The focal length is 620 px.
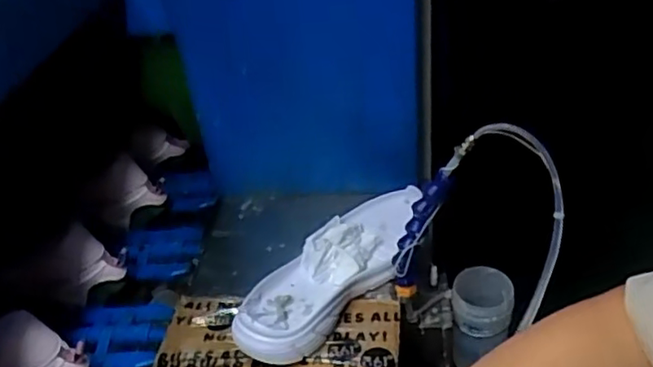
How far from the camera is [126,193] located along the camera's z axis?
0.87 m

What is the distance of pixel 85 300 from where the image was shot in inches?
30.47

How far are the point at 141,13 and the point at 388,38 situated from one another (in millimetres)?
378

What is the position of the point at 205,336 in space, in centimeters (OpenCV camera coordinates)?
(-12.9, 16.3, 66.1)

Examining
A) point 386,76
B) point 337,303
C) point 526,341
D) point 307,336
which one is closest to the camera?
point 526,341

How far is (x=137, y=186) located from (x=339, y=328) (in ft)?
1.25

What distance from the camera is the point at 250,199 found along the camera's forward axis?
855 millimetres

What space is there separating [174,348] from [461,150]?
1.192 feet

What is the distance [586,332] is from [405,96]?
2.473 ft

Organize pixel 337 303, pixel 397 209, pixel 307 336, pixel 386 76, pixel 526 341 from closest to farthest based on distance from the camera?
pixel 526 341 < pixel 307 336 < pixel 337 303 < pixel 397 209 < pixel 386 76

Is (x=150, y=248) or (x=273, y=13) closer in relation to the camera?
(x=273, y=13)

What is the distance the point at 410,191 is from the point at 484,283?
0.477ft

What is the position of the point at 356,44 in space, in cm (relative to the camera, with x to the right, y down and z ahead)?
(4.5, -21.1, 93.2)

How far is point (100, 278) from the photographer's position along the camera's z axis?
750 mm

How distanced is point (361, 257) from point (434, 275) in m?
0.11

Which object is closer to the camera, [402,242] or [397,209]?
[402,242]

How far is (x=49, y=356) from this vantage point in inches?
25.01

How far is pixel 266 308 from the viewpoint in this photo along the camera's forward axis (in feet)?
2.12

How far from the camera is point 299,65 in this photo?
92.3 cm

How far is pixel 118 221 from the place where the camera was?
2.914 ft

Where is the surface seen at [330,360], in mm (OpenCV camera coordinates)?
(5, 177, 621)

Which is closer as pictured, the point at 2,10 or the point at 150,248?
the point at 2,10

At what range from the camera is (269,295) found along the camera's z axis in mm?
664
